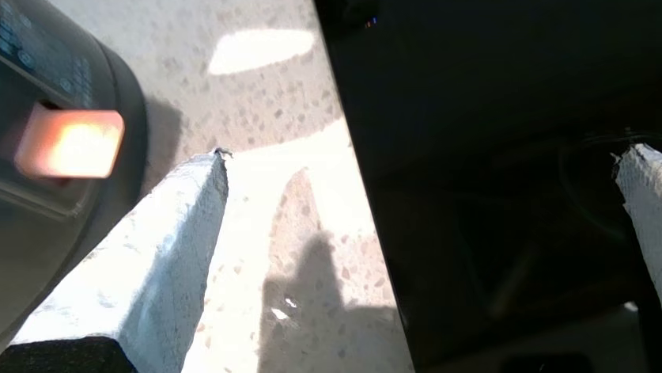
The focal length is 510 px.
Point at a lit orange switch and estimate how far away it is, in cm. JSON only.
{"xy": [69, 142], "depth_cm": 13.6}
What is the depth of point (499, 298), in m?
0.127
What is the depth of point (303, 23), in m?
0.173
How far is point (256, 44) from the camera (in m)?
0.177
